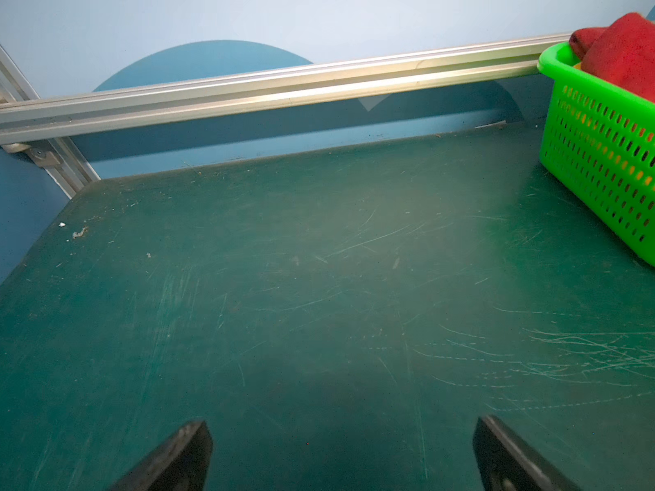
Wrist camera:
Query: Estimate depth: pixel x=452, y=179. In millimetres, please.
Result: approx. 291 millimetres
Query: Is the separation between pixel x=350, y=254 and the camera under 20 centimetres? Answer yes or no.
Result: no
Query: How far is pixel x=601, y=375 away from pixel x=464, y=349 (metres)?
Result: approx. 0.077 metres
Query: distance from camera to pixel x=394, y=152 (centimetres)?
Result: approx. 33.7 centimetres
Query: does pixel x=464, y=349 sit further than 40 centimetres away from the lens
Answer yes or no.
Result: no
